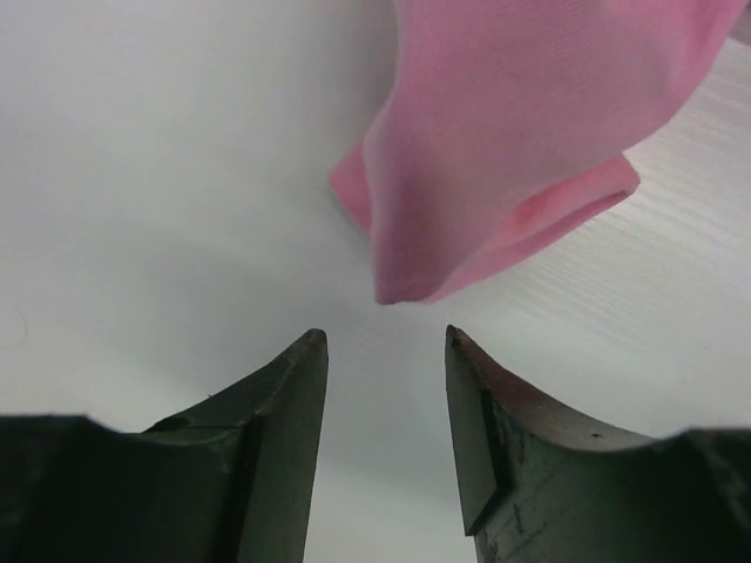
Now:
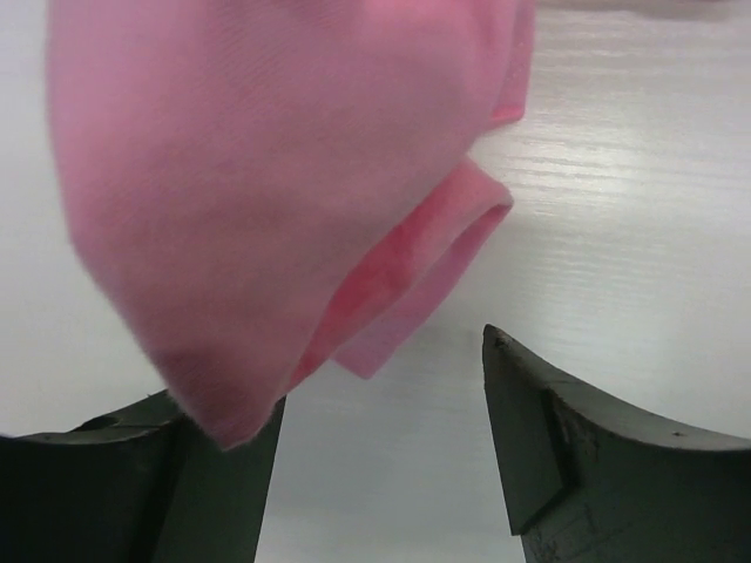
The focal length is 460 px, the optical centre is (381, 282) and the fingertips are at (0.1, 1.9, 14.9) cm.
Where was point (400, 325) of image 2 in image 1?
[482, 267]
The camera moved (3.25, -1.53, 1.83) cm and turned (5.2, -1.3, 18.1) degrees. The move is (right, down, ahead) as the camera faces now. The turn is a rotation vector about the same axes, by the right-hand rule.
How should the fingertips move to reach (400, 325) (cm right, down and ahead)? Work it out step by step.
In image 1: (482, 267)
Lens distortion: small
Corrected for the turn = (482, 267) rotated by (-5.2, 1.3, -18.1) degrees = (489, 276)
Parallax in x = 489 − 400 = 89 px
Pixels from centre = 489 − 381 = 108 px
Depth = (focal length × move right − pixels from centre × move ahead) / parallax = (460 × 3.25 − 108 × 1.83) / 89 = (1495 − 197.64) / 89 = 1297.36 / 89 = 14.6 cm
Right of the camera = (x − centre x) × depth / focal length = (400 − 381) × 14.6 / 460 = 0.6 cm
Down from the camera = (y − centre y) × depth / focal length = (325 − 282) × 14.6 / 460 = 1.4 cm
From the fingertips = (right, down, depth) − fingertips = (0.6, 1.4, 14.6) − (0.1, 1.9, 14.9) = (0.5, -0.5, -0.3) cm
Between the fingers? yes
